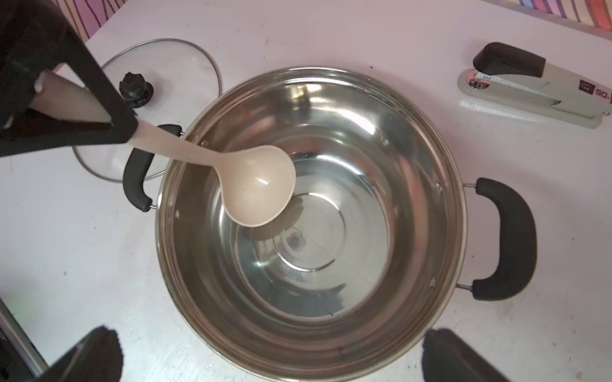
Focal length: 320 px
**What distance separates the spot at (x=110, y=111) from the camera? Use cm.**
About 15.3 centimeters.

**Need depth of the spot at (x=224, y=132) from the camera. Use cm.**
About 34.4 centimeters.

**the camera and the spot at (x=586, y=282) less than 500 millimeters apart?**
Yes.

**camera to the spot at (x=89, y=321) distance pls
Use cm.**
About 37.3 centimeters.

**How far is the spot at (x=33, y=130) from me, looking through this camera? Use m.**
About 0.128 meters.

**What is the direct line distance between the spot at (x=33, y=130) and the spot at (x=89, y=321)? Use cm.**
About 33.3 centimeters.

